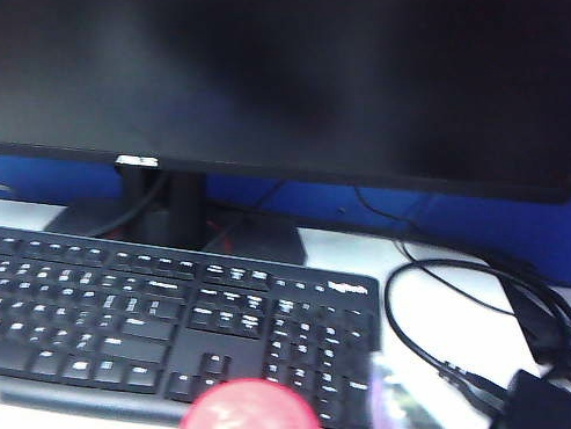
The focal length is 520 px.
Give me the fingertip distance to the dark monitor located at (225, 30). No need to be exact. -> My estimate: 28 centimetres.
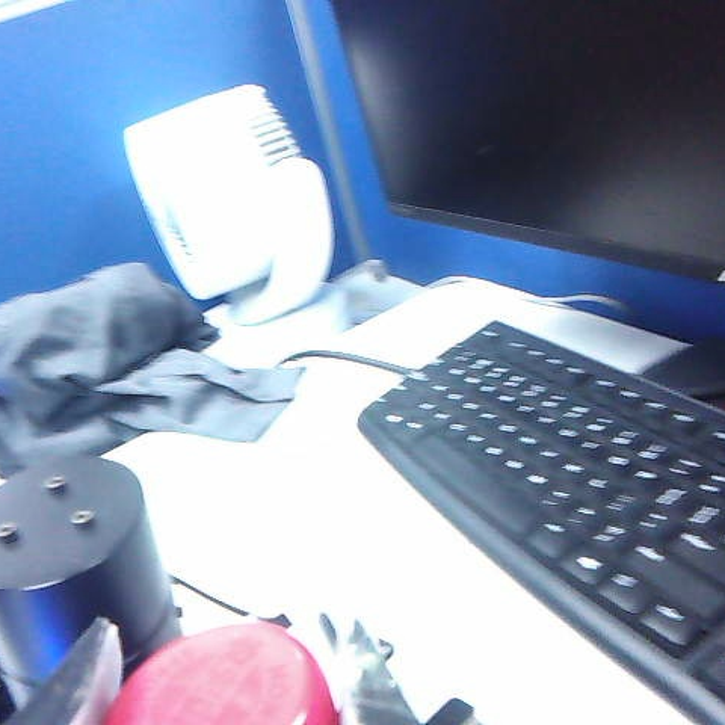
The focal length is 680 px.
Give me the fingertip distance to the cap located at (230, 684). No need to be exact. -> My estimate: 1 centimetre.
